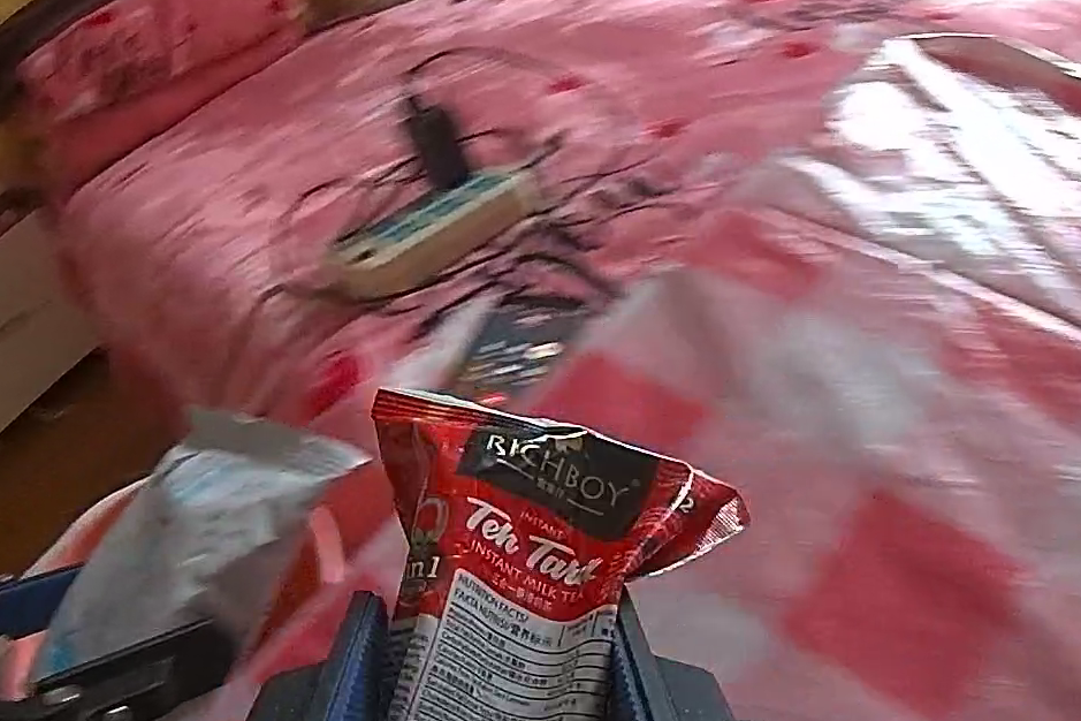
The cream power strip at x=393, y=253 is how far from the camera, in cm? I'd say 50.8 centimeters.
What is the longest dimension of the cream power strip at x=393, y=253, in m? Roughly 0.183 meters.
